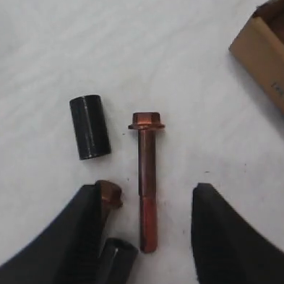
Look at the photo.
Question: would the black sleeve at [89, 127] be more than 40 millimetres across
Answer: No

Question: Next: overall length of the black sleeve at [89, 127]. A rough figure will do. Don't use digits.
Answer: Thirty-four millimetres

